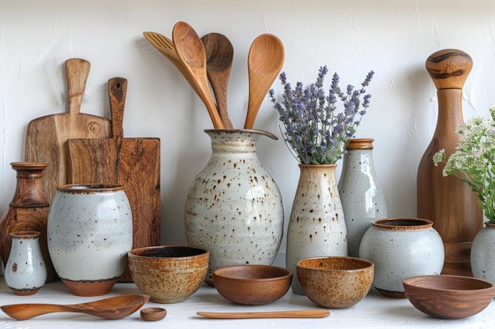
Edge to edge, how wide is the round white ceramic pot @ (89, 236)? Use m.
0.13 m
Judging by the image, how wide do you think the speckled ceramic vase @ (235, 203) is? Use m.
0.15 m
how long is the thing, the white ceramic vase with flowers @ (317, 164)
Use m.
0.37 m
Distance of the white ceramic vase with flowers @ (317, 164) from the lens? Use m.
1.44 m
